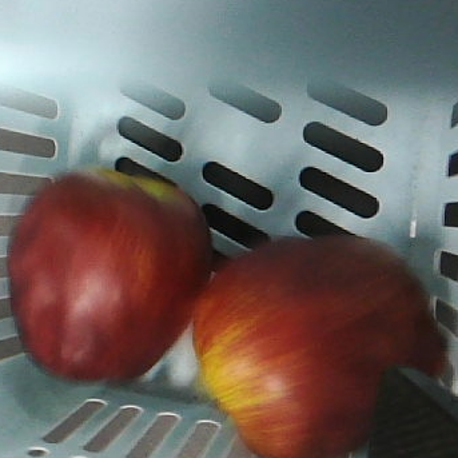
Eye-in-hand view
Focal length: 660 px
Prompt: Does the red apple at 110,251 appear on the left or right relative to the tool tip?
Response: left

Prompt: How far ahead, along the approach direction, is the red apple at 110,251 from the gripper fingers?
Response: 10.4 cm

